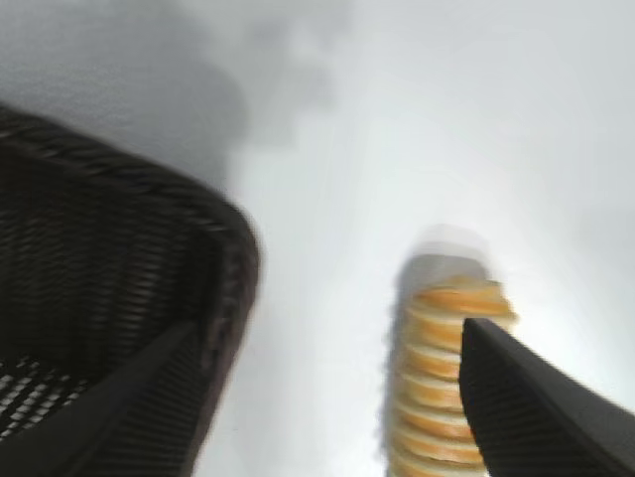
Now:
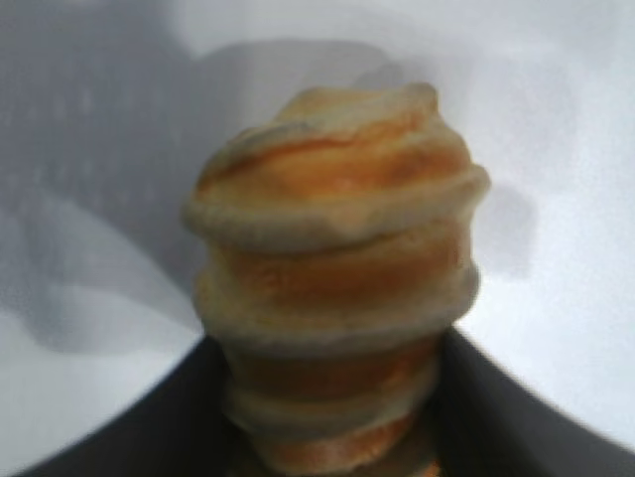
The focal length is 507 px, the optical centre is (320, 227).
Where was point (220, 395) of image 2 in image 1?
on the gripper
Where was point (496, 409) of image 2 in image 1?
on the gripper
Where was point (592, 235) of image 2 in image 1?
hidden
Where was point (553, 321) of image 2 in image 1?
hidden
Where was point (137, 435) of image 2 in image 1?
on the gripper
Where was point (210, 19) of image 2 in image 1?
[325, 246]
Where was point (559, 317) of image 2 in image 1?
hidden
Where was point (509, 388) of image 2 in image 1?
on the gripper
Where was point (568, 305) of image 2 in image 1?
hidden
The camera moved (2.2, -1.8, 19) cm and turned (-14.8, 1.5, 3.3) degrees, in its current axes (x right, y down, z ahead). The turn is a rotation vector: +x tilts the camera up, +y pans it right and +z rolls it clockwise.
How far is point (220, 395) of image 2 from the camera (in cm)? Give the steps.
In image 1: it moves with the camera, so can't triangulate
Depth by eye: about 9.6 cm
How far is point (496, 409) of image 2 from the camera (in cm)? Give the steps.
In image 1: it moves with the camera, so can't triangulate
Depth by eye: about 8.0 cm
